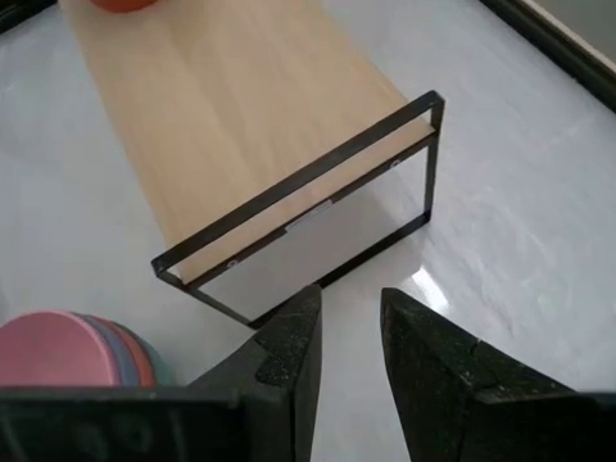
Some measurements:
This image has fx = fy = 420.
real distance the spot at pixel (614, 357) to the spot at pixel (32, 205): 65.8 cm
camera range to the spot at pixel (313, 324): 8.6 cm
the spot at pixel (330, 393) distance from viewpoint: 36.9 cm
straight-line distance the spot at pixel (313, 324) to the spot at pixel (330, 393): 31.0 cm
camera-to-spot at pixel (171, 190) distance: 29.4 cm
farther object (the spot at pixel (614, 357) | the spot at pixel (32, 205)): the spot at pixel (32, 205)
